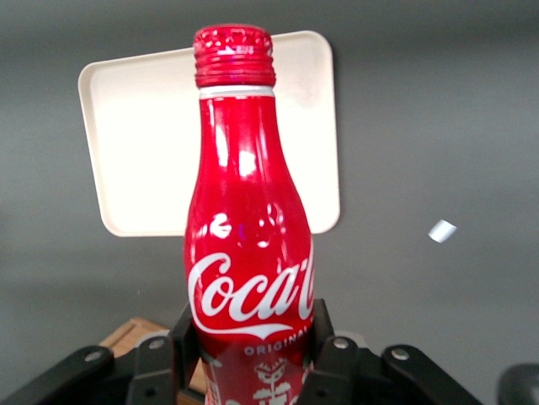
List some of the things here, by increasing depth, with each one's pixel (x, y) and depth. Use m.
- small white paper piece: [444, 229]; 0.431 m
- white rectangular tray: [141, 113]; 0.477 m
- brown wooden block: [123, 339]; 0.489 m

